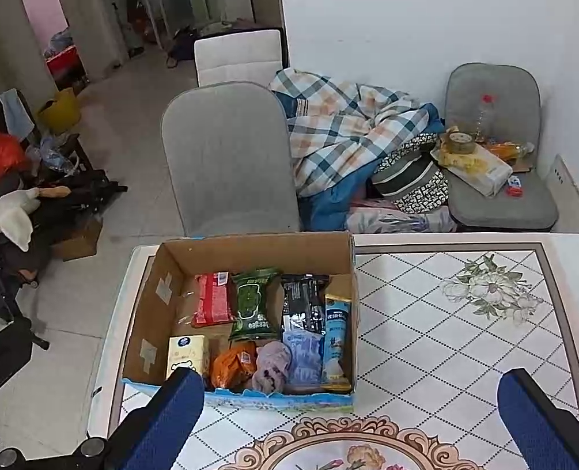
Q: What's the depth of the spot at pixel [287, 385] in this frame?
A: 45 centimetres.
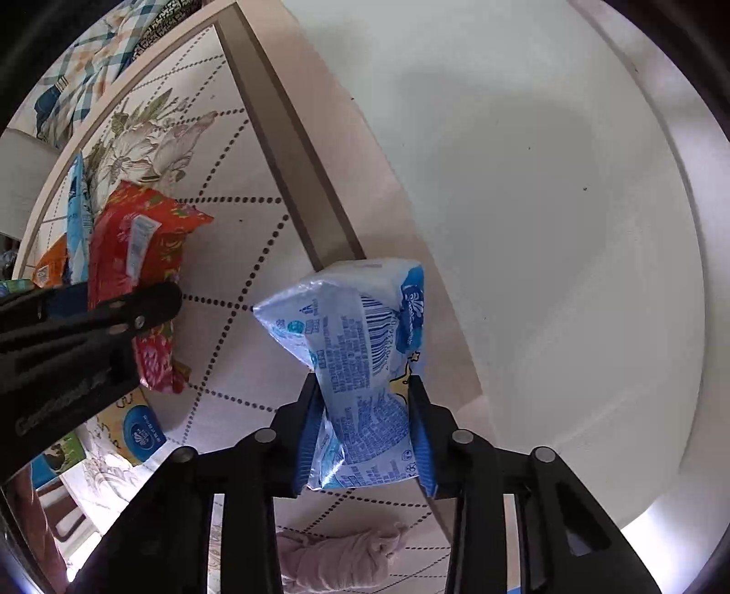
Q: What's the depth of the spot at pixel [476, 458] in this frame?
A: 7 centimetres.
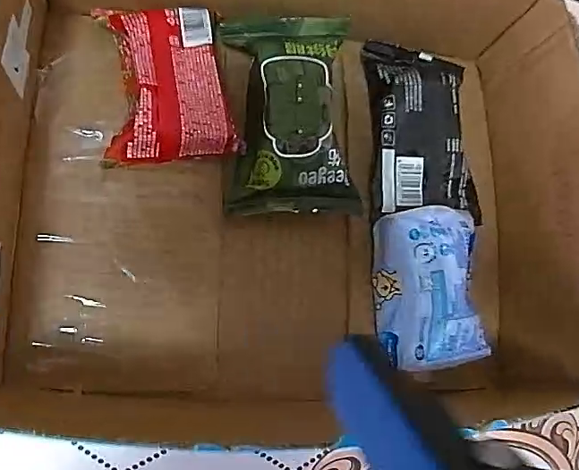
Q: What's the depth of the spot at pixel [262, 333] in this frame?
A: 31 centimetres.
